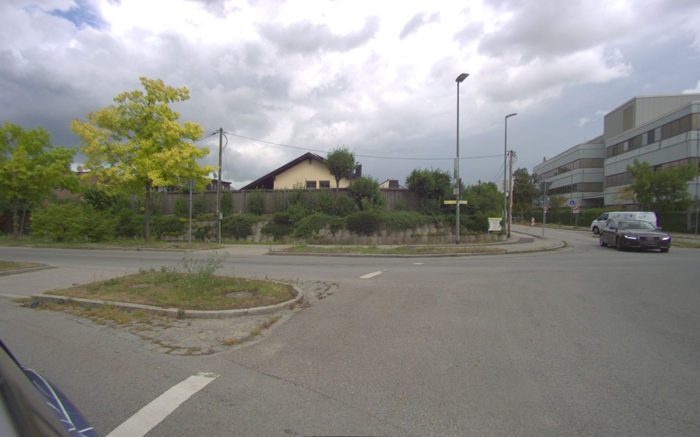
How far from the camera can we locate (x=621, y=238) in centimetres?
1625

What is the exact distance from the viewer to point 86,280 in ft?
25.3

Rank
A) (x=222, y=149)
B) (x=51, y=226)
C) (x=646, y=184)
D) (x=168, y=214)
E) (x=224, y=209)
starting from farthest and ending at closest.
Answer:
(x=646, y=184) → (x=168, y=214) → (x=224, y=209) → (x=222, y=149) → (x=51, y=226)

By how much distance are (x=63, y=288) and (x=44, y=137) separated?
60.3 ft

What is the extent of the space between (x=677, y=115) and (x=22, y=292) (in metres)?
54.0

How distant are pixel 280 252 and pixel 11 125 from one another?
16.4 metres

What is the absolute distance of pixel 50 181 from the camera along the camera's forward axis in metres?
19.5

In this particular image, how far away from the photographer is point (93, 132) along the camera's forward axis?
48.8ft

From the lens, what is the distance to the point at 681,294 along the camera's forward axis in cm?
615

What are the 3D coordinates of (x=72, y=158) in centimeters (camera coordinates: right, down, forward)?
(-1500, -313, 2008)

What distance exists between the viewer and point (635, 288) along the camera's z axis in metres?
6.73

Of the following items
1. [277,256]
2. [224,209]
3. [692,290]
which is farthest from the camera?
[224,209]

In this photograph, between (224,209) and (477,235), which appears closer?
(477,235)

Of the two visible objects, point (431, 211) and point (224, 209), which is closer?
point (431, 211)

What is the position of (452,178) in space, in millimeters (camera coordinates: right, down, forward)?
(6551, -2302, 22156)

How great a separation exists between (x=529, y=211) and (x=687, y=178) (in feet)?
118

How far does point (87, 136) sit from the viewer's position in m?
14.6

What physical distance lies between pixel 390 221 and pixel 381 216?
0.59 metres

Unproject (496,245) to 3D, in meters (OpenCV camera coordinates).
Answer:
(7.00, 1.29, 16.75)

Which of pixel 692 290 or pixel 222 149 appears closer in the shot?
pixel 692 290

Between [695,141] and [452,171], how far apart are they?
34.9 metres

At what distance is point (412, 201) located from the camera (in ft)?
75.1

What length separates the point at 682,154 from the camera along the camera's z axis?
1498 inches
